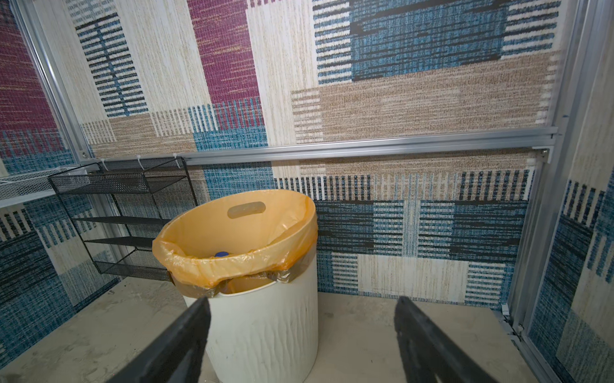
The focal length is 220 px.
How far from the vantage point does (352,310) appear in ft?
1.771

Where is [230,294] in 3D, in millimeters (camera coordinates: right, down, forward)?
(-97, 132, 288)

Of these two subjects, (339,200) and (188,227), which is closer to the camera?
(188,227)

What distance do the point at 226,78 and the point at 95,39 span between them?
37.7 centimetres

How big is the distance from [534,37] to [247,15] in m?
0.519

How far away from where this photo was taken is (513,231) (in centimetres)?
46.3

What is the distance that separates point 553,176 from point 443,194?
170mm

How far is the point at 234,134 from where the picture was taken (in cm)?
55.3

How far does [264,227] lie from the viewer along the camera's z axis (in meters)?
0.528

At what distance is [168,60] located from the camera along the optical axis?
1.721 feet

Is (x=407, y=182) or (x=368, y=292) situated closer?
(x=407, y=182)

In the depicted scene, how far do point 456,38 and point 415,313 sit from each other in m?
0.479

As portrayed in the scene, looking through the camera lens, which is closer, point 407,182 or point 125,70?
point 407,182

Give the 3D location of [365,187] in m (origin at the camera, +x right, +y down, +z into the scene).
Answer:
(0.148, -0.004, 0.518)

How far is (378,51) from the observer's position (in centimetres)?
41.6

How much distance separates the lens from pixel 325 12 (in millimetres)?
414

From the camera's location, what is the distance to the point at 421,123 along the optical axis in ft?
1.448
